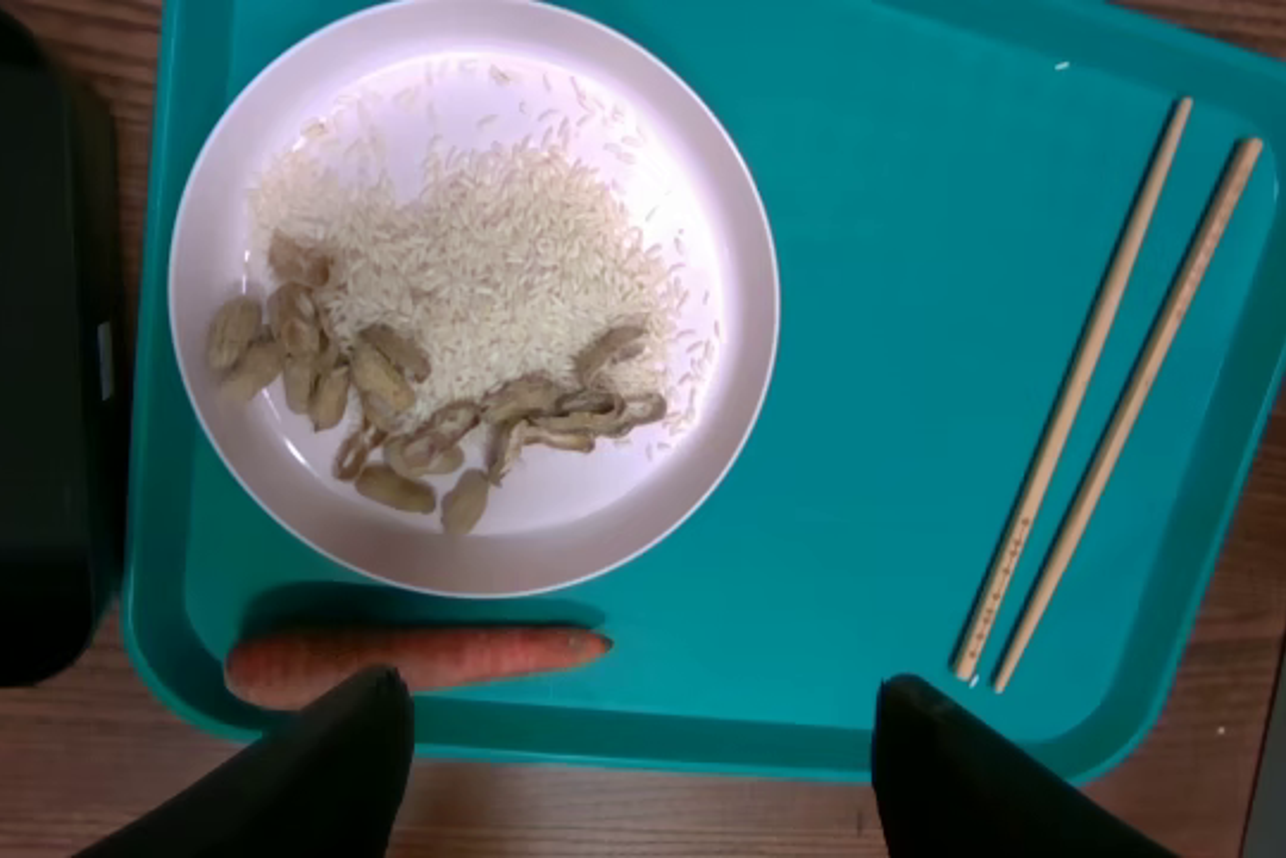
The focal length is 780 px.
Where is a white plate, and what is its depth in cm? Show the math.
Pixel: (413, 70)
Edges: (170, 297), (777, 297)
Apparent span = 777 - 170 = 607 px
Real span ≈ 18.5 cm
Depth = focal length * real span / apparent span = 780 * 18.5 / 607 = 23.8 cm
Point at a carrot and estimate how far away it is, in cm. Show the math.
Pixel: (286, 666)
Edges: (227, 678), (583, 629)
Apparent span = sqrt((583 - 227)^2 + (678 - 629)^2) = 359 px
Real span ≈ 11.9 cm
Depth = focal length * real span / apparent span = 780 * 11.9 / 359 = 25.9 cm
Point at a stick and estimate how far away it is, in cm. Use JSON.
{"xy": [1127, 251], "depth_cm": 29.4}
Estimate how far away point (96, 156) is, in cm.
22.3
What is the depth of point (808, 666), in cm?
31.5
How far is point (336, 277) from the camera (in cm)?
23.7
